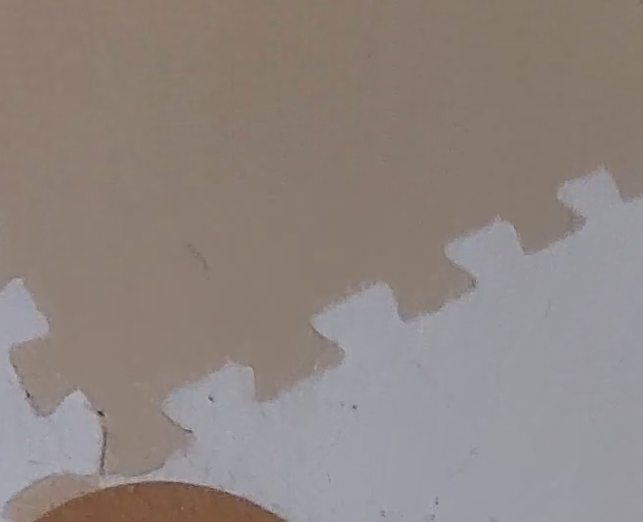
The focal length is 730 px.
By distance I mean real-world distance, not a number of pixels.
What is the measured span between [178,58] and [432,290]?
0.134m

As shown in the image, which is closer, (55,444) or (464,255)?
(55,444)

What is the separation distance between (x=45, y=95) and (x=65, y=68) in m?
0.015

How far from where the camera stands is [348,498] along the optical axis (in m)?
0.180

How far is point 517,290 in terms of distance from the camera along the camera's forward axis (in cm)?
21.5

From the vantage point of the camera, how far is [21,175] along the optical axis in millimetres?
241

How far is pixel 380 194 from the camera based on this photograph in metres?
0.233

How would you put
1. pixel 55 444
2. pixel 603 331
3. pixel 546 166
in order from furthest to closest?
pixel 546 166, pixel 603 331, pixel 55 444

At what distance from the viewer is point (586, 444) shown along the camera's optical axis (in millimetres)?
189

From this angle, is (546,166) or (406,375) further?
(546,166)

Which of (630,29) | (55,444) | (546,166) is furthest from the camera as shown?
(630,29)

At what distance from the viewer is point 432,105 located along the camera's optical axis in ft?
0.841

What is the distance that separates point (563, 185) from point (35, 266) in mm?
174

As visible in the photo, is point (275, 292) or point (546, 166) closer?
point (275, 292)

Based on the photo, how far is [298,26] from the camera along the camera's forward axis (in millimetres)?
280

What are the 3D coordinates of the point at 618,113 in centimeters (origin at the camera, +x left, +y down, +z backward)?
(-11.2, -6.2, -25.9)

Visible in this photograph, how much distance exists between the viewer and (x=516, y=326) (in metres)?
0.208

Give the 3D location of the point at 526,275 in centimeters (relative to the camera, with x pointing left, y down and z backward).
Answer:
(-6.2, 0.2, -21.8)

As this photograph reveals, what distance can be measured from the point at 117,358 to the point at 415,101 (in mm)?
137

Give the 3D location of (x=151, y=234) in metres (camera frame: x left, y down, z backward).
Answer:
(0.052, -0.009, -0.225)

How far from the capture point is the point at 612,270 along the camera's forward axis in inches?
8.68

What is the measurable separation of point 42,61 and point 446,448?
213 mm

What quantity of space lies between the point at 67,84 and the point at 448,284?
160 millimetres
